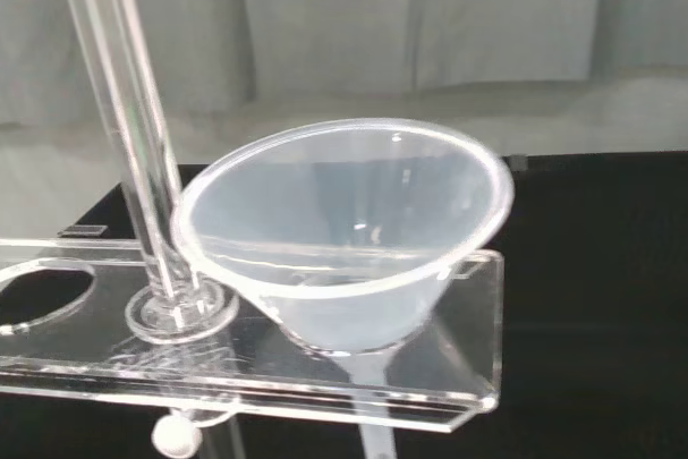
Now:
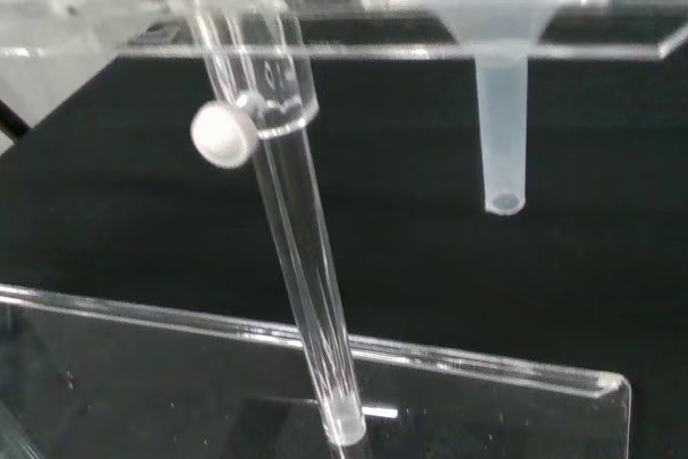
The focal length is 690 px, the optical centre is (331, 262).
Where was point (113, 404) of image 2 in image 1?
out of view
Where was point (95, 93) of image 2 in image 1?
[32, 290]
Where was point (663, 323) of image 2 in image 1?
out of view
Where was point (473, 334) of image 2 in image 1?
out of view
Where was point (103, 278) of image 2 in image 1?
out of view
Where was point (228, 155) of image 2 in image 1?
[181, 453]
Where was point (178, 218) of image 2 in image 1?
[112, 422]
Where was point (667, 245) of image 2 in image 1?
[526, 445]
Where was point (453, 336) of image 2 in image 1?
out of view
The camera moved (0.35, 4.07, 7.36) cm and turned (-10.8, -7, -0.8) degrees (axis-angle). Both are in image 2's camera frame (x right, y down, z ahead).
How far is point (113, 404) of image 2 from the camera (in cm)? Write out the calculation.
Same point in image 1: out of view, so can't triangulate
Depth by eye ~ 30.7 cm
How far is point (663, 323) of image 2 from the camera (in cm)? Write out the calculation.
Same point in image 1: out of view, so can't triangulate
Depth by eye ~ 29.6 cm
